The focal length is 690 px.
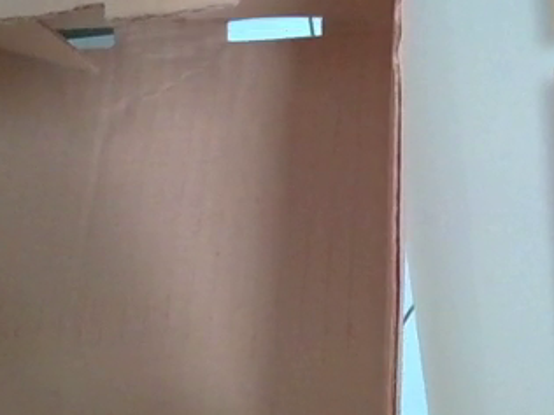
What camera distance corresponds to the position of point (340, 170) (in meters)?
0.13

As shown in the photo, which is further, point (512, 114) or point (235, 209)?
point (512, 114)

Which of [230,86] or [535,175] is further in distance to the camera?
[535,175]

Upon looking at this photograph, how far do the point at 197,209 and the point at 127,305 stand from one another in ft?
0.07

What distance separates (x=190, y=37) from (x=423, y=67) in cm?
32.8

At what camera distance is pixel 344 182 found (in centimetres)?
13.1

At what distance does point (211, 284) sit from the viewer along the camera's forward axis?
0.13 meters

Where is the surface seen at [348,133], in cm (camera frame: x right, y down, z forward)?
(1.4, -1.4, 13.2)

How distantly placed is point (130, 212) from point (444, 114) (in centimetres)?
34.5

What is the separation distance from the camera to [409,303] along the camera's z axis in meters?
0.47

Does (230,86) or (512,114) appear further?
(512,114)

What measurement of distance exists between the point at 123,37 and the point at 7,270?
0.169 feet

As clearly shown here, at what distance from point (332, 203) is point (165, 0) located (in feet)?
0.16

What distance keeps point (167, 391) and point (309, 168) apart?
0.05 meters

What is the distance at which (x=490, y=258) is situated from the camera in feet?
1.52

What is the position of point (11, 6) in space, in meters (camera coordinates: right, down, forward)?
(-0.039, -0.030, 0.108)

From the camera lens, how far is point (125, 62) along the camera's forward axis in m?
0.14

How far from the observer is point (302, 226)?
0.13 m

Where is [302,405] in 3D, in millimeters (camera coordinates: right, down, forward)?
(5, 35, 122)

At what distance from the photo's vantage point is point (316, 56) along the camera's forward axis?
137mm

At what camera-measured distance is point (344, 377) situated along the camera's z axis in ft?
0.40
